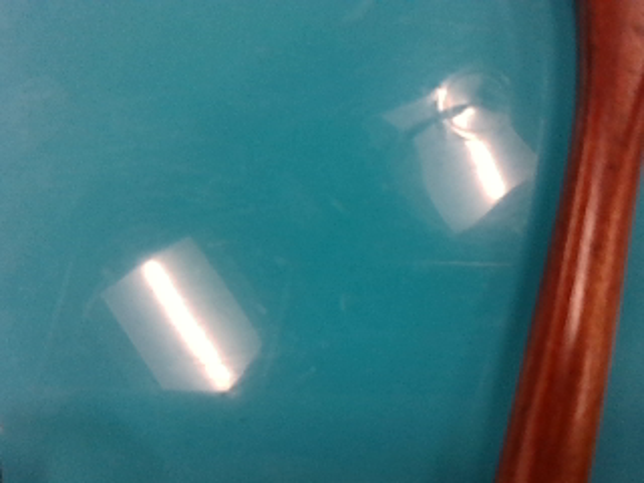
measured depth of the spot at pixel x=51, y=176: 8.3 centimeters
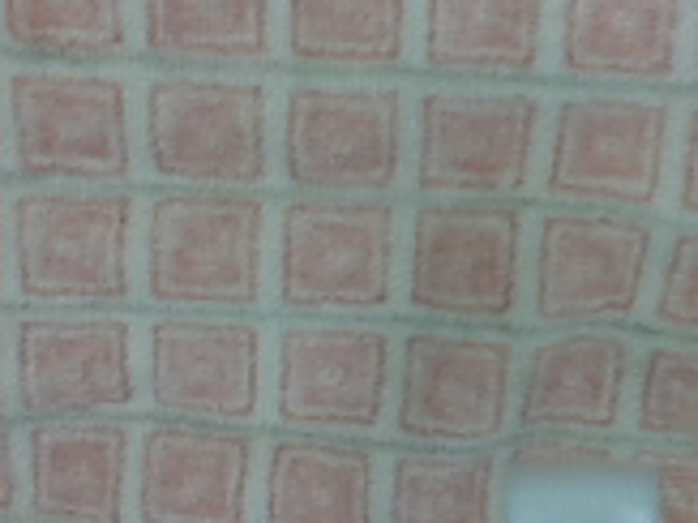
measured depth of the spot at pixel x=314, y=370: 23.2 centimeters
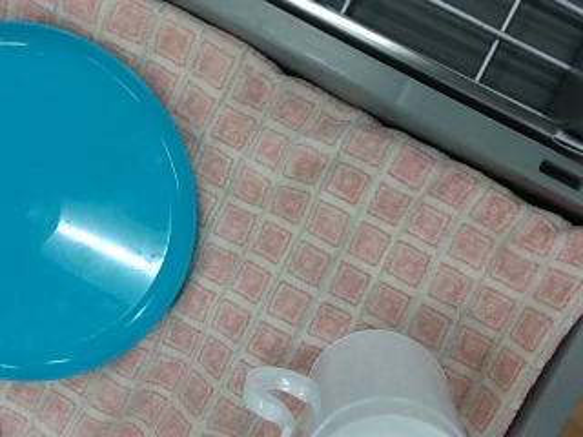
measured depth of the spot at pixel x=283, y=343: 27.6 centimeters
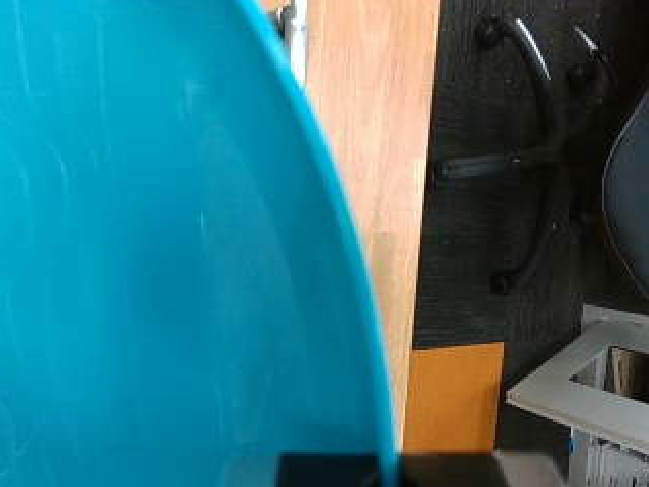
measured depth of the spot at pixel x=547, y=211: 141.3 centimeters
